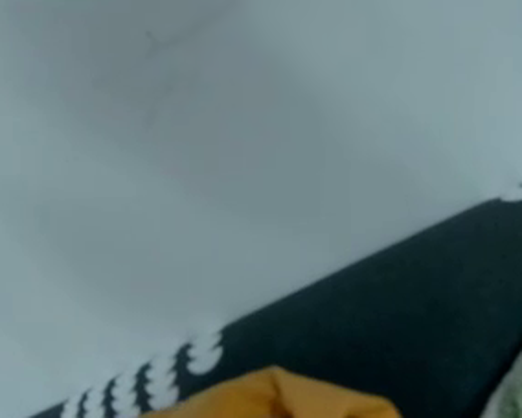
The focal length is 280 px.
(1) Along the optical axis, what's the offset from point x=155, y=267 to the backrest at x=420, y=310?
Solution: Close to -7.6 centimeters.
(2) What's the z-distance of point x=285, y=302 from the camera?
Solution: Estimated at 28.7 centimeters.
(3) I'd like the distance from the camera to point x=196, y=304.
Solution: Roughly 31.3 centimeters.
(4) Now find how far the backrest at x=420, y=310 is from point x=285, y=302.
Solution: About 14.4 centimeters.
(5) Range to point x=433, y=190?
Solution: Roughly 27.2 centimeters from the viewpoint.
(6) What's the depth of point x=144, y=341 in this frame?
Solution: Its depth is about 32.7 centimeters.
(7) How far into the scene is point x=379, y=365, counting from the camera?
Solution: Estimated at 22.4 centimeters.
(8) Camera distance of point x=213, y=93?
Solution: Roughly 26.8 centimeters from the viewpoint.
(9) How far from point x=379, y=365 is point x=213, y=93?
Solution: Roughly 31.0 centimeters.
